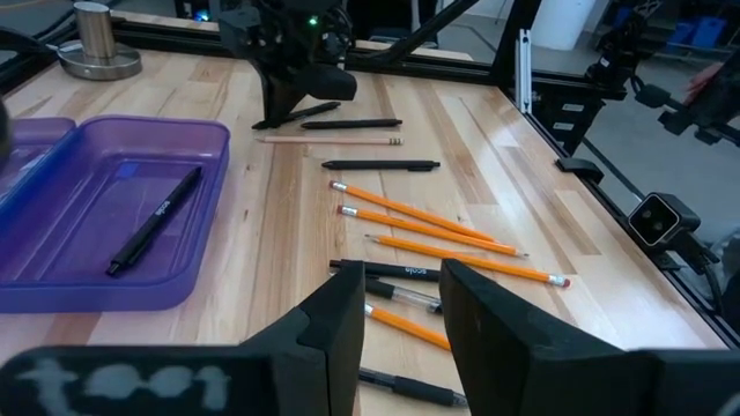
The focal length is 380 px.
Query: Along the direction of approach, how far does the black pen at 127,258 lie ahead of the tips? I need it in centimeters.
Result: 15.1 centimeters
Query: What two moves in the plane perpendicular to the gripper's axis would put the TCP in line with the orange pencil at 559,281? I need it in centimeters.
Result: right: 15.8 centimeters, then down: 11.9 centimeters
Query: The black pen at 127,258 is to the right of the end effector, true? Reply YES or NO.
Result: NO
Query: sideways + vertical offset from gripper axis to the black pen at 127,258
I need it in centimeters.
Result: left: 19.3 centimeters, then down: 7.1 centimeters
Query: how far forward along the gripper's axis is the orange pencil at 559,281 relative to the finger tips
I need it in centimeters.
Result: 20.1 centimeters
